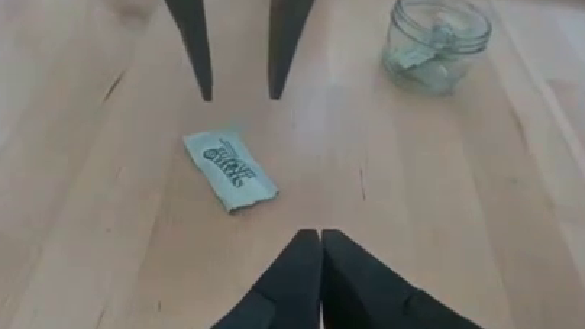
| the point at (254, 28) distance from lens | 0.384 m |
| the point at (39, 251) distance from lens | 0.217 m |
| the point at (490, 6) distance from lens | 0.486 m |
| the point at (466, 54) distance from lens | 0.339 m |
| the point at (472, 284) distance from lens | 0.248 m |
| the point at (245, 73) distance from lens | 0.341 m |
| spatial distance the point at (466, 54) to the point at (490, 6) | 0.185 m |
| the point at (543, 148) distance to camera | 0.339 m |
